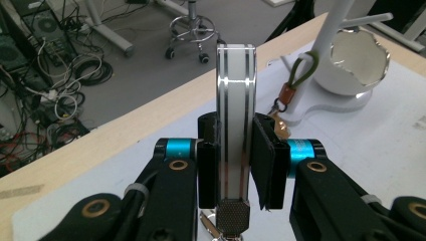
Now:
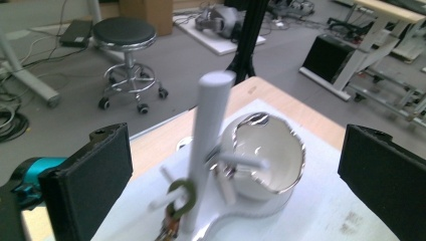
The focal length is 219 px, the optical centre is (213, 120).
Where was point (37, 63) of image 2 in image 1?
[110, 19]
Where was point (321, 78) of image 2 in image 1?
[389, 28]
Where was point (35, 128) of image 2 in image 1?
[118, 73]
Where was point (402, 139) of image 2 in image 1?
out of view
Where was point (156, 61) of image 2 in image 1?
[211, 14]
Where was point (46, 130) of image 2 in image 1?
[126, 75]
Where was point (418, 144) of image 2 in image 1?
out of view
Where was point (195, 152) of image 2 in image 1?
[330, 21]
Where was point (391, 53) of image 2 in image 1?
out of view
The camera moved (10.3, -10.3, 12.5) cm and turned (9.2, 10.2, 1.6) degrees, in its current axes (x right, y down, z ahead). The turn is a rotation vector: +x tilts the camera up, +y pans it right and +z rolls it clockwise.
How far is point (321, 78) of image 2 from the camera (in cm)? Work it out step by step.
Match in image 1: (389, 28)
Lens distortion: small
With the camera's turn undone = (389, 28) rotated by (-9.2, -10.2, -1.6) degrees = (324, 71)
Parallax in y = 71 - 78 = -7 px, too small to triangulate
Depth ≈ 195.7 cm
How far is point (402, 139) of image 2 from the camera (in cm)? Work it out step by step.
Match in image 1: out of view, so can't triangulate
Depth ≈ 157.9 cm
